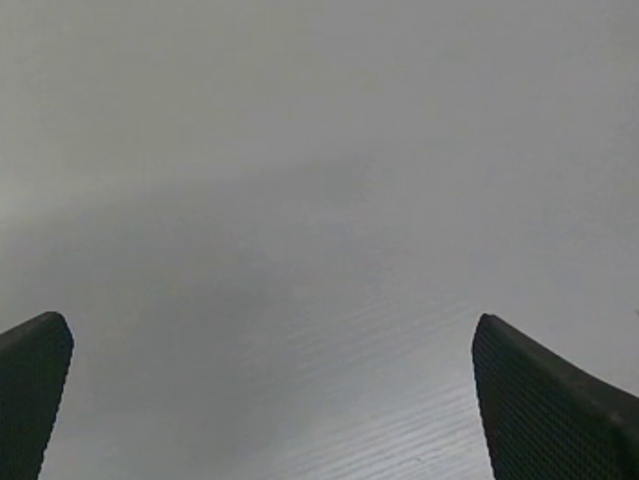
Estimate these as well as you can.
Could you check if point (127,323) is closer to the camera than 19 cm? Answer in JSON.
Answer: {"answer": false}
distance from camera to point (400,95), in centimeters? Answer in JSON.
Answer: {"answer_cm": 38.3}
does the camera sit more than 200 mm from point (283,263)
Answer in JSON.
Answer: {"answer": true}
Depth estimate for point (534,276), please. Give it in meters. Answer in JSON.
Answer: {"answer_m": 0.415}
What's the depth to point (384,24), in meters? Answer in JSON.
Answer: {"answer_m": 0.381}
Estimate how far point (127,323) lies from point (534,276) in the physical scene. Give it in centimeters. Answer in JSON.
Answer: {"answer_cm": 23.3}
